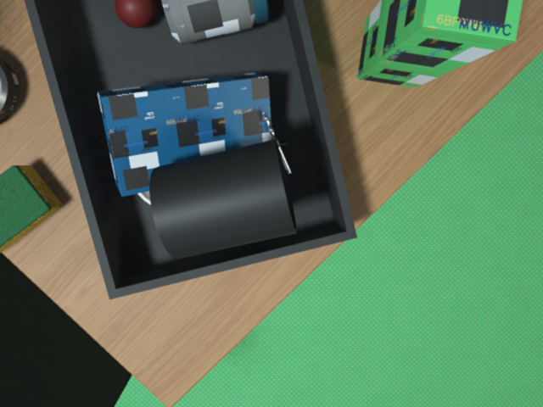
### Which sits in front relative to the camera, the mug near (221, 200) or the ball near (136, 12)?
Of the mug near (221, 200) and the ball near (136, 12), nearest the camera position is the mug.

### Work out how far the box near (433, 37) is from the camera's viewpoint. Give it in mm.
The box near (433, 37) lies at roughly 351 mm from the camera.

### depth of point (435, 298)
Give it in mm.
Measured from the camera, point (435, 298) is 1299 mm away.

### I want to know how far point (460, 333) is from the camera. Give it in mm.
The camera is separated from point (460, 333) by 1311 mm.

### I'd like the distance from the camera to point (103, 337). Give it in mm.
The range from the camera to point (103, 337) is 547 mm.

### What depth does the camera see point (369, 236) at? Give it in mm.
The camera sees point (369, 236) at a depth of 1275 mm.

